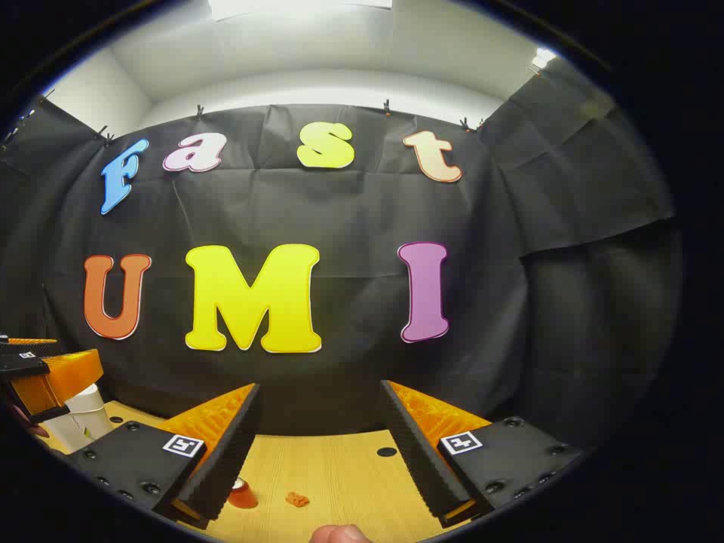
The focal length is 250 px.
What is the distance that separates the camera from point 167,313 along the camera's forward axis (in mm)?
463

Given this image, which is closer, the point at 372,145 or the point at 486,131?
the point at 372,145

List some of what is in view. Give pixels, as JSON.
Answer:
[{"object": "can", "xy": [243, 494]}, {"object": "paper", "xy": [296, 498]}]

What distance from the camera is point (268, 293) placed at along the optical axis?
53.7cm

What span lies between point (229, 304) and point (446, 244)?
2.057 feet

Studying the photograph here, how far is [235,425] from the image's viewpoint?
0.250 ft

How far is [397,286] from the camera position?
2.013ft

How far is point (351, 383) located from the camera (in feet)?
1.83

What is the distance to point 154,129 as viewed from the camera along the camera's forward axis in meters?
0.53

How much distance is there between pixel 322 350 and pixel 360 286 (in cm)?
20.1

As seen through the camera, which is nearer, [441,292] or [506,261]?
[441,292]

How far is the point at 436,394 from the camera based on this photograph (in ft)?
2.00

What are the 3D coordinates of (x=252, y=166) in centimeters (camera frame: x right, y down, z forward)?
(-33.2, -38.6, 63.9)

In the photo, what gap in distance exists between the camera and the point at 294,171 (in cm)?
66.1

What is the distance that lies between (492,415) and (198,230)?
3.820 feet

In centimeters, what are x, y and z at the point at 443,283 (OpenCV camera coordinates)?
(23.4, 3.6, 65.5)

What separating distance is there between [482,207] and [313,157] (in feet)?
2.01
